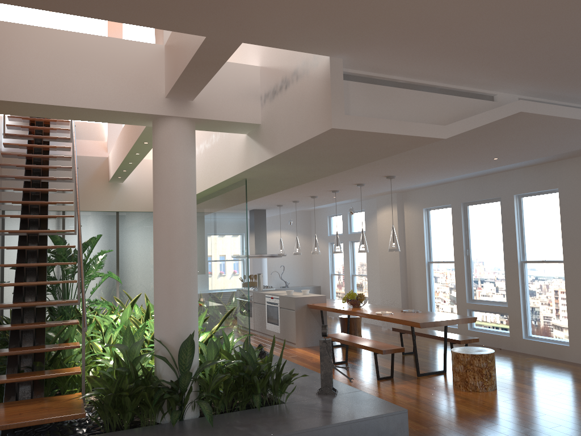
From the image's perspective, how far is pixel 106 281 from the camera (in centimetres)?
756

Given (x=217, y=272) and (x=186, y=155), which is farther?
(x=217, y=272)

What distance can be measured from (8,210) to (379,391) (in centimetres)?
556

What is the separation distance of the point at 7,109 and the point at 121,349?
186 centimetres

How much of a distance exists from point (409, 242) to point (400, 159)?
4.57 m

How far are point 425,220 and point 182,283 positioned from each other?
21.7ft

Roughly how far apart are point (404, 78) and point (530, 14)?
3.22 feet

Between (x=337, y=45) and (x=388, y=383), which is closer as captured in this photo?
(x=337, y=45)

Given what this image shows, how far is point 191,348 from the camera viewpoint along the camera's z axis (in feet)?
11.6

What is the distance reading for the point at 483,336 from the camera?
807 centimetres

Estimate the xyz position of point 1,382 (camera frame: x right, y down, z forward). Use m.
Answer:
(-2.07, 1.17, 3.60)

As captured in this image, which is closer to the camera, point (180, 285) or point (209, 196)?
point (180, 285)

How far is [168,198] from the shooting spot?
3.71 m

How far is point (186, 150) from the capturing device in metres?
3.79

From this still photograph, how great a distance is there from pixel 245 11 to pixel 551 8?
1.52m

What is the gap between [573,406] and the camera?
4825mm

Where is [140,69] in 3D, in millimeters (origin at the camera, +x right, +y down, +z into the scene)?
(-1093, -1081, 3666)

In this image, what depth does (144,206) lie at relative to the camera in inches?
307

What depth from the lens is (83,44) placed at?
11.5 ft

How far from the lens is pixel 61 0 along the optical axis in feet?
7.54

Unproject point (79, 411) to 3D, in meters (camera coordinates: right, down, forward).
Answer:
(-1.39, 1.27, 3.31)

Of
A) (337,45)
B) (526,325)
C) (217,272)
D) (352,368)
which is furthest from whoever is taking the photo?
(526,325)

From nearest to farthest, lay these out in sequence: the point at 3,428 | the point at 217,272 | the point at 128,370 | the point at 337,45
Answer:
the point at 337,45 < the point at 3,428 < the point at 128,370 < the point at 217,272
